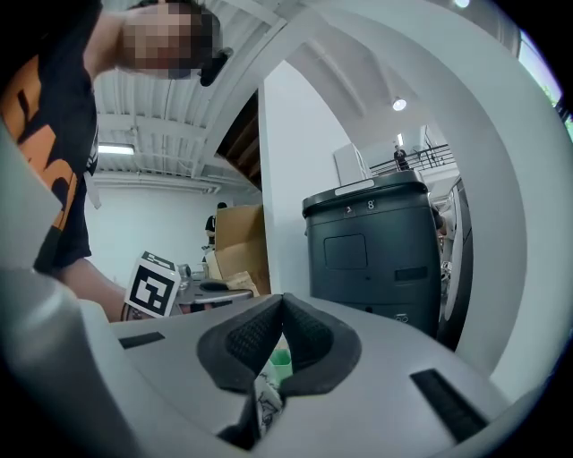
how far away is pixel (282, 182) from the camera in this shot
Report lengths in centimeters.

The depth is 82.1 centimeters.

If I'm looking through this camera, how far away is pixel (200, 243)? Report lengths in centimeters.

293.2 centimeters or so.

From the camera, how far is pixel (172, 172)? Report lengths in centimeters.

Somewhere near 242.9 centimeters.

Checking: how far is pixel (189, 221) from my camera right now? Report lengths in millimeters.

Estimated at 2842 millimeters.

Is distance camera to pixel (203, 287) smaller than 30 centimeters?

Yes.

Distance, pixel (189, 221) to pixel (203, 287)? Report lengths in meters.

My estimate is 3.422 meters.

